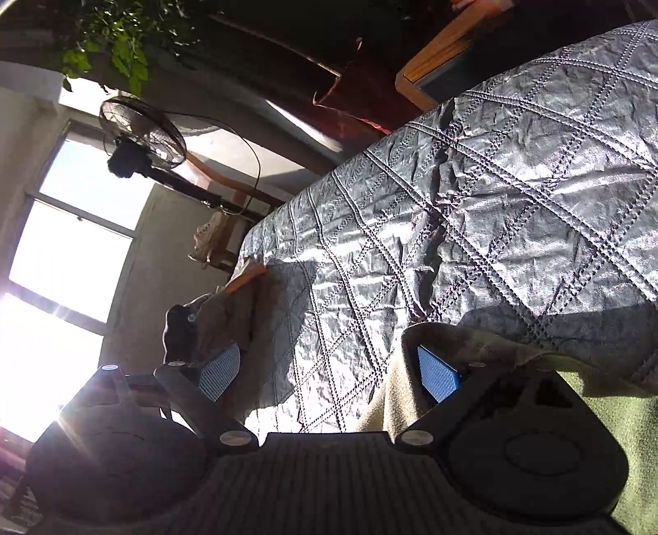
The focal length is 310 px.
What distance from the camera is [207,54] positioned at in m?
0.772

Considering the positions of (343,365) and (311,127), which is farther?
(311,127)

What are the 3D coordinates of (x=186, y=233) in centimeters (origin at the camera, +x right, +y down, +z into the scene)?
(-116.7, -36.1, 231.5)

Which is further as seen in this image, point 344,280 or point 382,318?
point 344,280

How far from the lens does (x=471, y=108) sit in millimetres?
190

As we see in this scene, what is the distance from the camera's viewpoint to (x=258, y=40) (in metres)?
0.742

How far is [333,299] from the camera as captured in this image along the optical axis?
0.926 ft

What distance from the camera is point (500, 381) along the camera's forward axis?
2.99 inches

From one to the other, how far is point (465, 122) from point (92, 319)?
8.690 feet

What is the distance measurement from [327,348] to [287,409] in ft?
0.278

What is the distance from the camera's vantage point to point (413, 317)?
187 mm

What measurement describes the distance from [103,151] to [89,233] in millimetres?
756

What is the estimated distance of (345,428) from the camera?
206 mm

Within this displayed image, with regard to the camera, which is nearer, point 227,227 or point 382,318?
point 382,318

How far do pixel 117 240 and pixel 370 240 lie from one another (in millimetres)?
2527

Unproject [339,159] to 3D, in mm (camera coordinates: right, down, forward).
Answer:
(42, -441, 1091)

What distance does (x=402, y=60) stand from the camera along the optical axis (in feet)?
2.136
